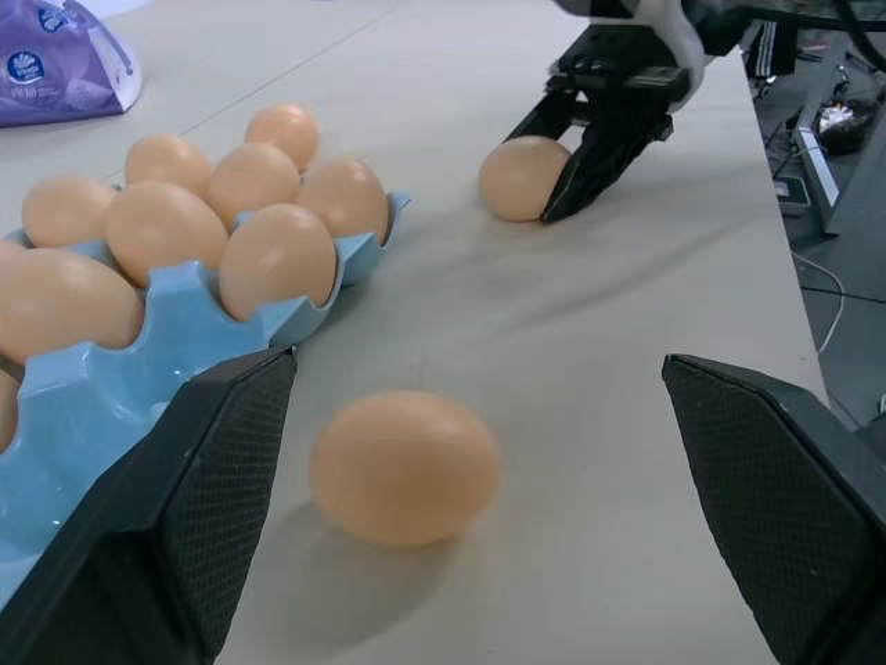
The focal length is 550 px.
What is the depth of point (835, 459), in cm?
6.3
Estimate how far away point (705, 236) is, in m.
0.253
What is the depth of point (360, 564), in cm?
14.2
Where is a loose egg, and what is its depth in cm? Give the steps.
Location: (403, 466)
Endpoints: (310, 468), (499, 468)
Size in pixels = 499 − 310 = 189 px
Physical size ≈ 4.9 cm
Depth = focal length × physical size / size in pixels = 550 × 4.9 / 189 = 14.3 cm
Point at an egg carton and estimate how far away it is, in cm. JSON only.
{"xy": [82, 401], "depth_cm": 15.5}
